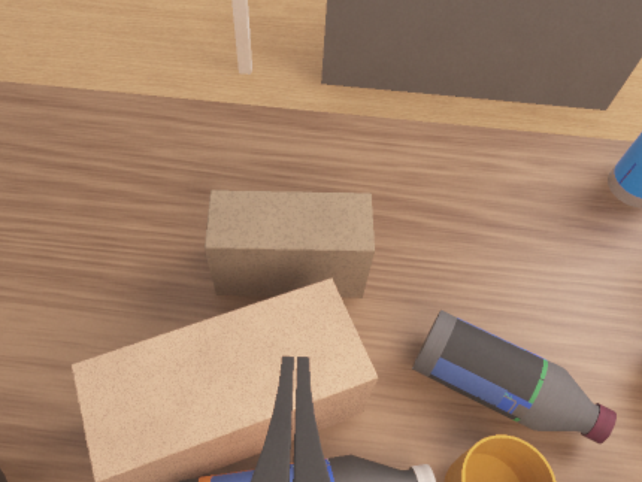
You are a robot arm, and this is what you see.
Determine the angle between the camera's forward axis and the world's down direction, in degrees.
About 32 degrees.

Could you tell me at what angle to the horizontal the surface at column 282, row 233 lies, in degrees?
About 0 degrees.

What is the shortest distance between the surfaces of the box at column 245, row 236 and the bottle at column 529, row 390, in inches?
About 2.8 in.

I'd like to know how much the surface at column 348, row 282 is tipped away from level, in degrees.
About 90 degrees.

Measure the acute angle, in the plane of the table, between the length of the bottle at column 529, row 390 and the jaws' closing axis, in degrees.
About 27 degrees.

